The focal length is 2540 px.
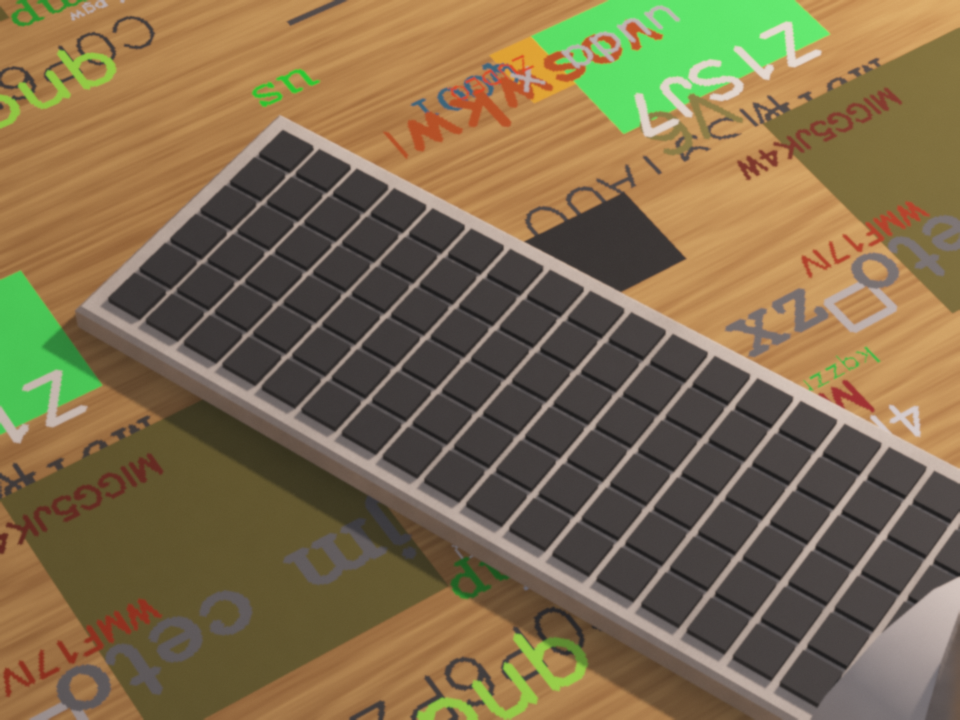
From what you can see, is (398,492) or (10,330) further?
(10,330)

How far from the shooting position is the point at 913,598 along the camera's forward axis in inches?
35.43

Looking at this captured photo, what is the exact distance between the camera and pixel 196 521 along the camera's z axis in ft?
3.089

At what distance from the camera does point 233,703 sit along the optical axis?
35.14 inches

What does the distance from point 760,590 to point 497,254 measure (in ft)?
0.607

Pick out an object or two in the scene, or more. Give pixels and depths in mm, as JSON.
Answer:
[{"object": "keyboard", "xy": [539, 420], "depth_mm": 950}]

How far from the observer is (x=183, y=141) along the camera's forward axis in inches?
41.89

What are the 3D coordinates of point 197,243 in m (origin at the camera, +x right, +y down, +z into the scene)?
(-0.112, -0.046, 1.006)

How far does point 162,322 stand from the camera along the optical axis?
38.58 inches

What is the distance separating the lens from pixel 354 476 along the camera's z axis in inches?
37.14

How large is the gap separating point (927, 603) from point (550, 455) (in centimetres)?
28.4

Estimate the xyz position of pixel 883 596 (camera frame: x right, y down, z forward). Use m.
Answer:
(0.143, 0.084, 0.900)

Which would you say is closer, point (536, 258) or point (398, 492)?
point (398, 492)

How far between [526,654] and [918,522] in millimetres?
151

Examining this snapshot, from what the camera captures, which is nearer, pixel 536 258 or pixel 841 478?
pixel 841 478

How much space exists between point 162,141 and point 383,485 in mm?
212

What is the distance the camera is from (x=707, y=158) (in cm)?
105.8

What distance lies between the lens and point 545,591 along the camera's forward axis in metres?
0.915
